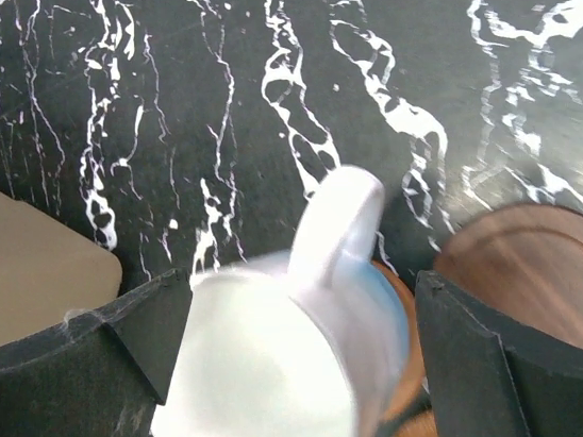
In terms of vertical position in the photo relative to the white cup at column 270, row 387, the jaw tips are further up.
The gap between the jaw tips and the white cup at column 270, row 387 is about 0.036 meters.
